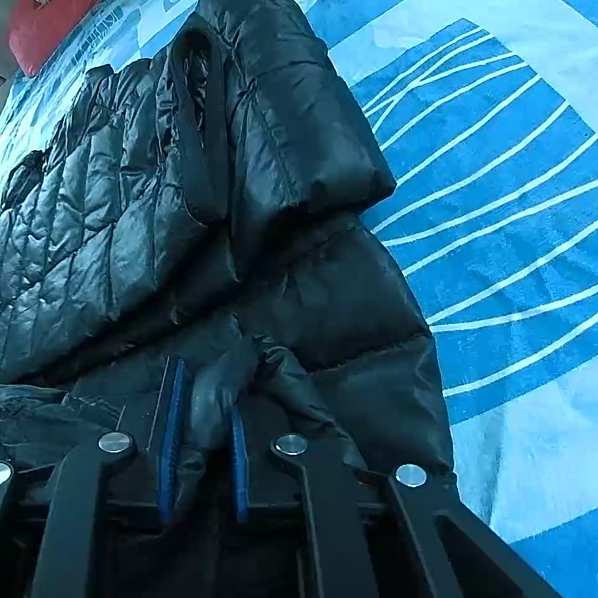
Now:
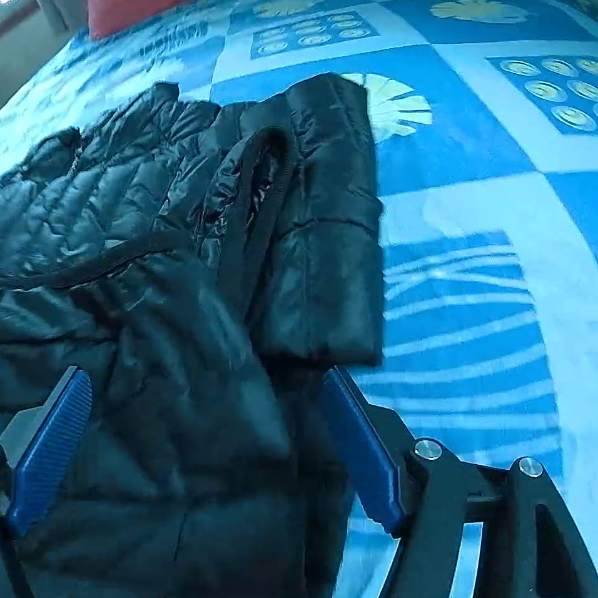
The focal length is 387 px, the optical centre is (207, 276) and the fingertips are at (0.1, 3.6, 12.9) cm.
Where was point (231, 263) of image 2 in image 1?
[194, 166]
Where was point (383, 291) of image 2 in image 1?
[364, 118]
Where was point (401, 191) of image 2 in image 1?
[346, 36]
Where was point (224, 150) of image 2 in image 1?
[157, 79]
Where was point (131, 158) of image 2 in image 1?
[85, 140]
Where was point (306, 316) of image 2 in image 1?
[282, 166]
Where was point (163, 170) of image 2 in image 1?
[113, 130]
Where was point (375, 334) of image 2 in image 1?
[368, 151]
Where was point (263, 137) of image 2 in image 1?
[181, 42]
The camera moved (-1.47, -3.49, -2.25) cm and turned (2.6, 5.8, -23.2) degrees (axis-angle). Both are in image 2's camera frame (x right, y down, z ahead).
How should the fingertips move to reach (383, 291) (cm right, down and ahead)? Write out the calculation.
Same point in image 1: (364, 118)
Lens distortion: too large to triangulate
Depth ≈ 15.8 cm
Right of the camera ≈ 7.7 cm
Down from the camera ≈ 0.7 cm
From the fingertips = (right, down, depth) − fingertips = (7.7, 0.7, 15.8) − (0.1, 3.6, 12.9) = (7.6, -2.9, 2.9) cm
Between the fingers? no
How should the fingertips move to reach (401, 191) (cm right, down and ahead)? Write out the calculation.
Same point in image 1: (346, 36)
Lens distortion: too large to triangulate
Depth ≈ 20.5 cm
Right of the camera ≈ 11.5 cm
Down from the camera ≈ -5.0 cm
From the fingertips = (right, down, depth) − fingertips = (11.5, -5.0, 20.5) − (0.1, 3.6, 12.9) = (11.4, -8.6, 7.6) cm
Between the fingers? no
